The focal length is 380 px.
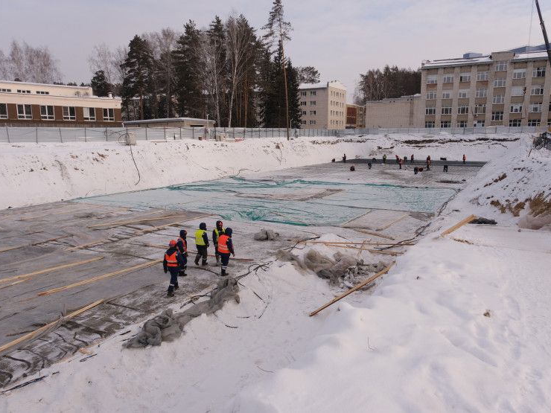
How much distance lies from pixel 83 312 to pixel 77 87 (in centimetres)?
5106

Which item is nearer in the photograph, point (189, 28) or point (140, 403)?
point (140, 403)

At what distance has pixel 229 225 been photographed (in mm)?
15305

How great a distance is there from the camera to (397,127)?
237 ft

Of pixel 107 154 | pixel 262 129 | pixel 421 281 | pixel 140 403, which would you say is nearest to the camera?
pixel 140 403

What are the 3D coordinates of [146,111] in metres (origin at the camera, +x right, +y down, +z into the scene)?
(-22.88, -16.73, 67.22)

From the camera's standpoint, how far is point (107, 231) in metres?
14.1

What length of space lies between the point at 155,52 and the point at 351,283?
219ft

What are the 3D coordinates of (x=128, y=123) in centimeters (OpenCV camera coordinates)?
(-1990, -1127, 5140)

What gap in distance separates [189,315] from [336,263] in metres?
4.84

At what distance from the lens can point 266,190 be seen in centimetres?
2402

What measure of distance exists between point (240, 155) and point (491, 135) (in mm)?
36314

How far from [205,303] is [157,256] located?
438 centimetres

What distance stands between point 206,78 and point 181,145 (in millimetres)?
20255

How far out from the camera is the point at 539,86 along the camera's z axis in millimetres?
59003

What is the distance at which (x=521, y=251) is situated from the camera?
8.55 meters

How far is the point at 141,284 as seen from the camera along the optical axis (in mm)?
9174

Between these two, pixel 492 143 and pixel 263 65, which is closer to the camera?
pixel 492 143

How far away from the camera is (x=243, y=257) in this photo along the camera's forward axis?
11.1 metres

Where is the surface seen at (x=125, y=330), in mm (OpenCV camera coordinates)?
(-2740, 2272, 6938)

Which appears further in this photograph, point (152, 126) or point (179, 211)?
point (152, 126)

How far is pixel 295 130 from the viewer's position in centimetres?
5068

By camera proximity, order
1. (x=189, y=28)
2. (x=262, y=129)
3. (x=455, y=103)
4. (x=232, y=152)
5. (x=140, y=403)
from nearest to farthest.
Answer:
(x=140, y=403) → (x=232, y=152) → (x=262, y=129) → (x=189, y=28) → (x=455, y=103)
